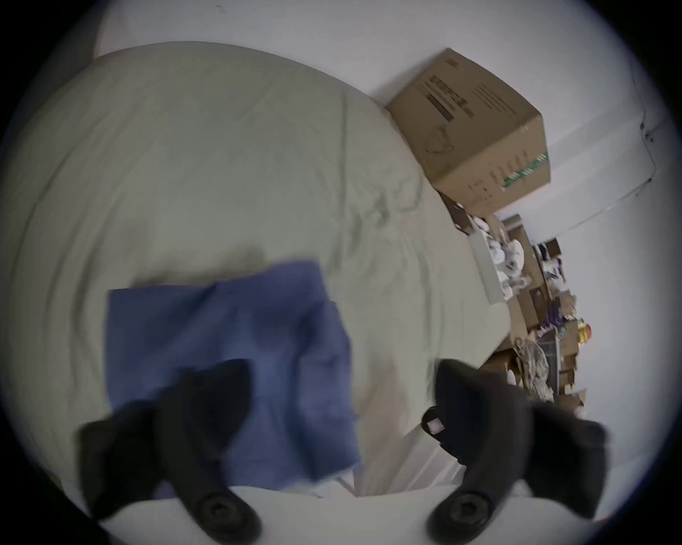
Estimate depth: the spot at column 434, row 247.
The depth is 455 mm.
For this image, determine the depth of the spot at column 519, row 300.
949 mm or so.
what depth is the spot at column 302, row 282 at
222 mm, roughly.
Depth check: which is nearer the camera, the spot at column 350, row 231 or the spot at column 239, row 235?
The spot at column 239, row 235 is nearer.
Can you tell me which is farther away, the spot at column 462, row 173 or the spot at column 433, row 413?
The spot at column 462, row 173, I'd say.
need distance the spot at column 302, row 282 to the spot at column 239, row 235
About 88 mm.
